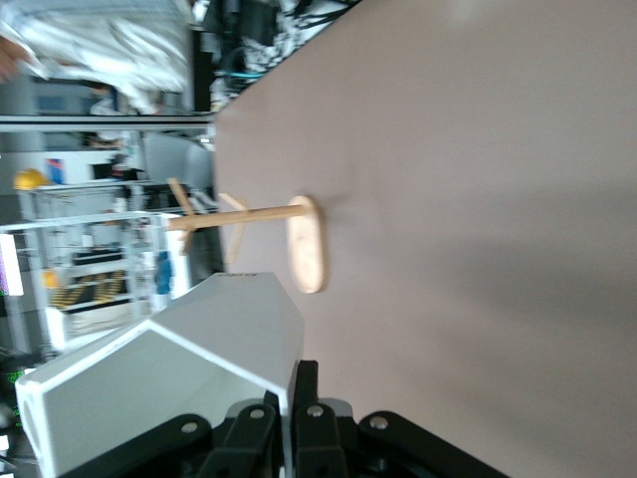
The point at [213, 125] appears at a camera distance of 141.2 centimeters.
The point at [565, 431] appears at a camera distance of 40.0 centimeters.
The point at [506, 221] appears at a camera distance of 43.0 centimeters.
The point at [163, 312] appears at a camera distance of 16.0 centimeters.
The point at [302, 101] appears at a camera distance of 80.5 centimeters.
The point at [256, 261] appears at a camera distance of 120.6 centimeters.
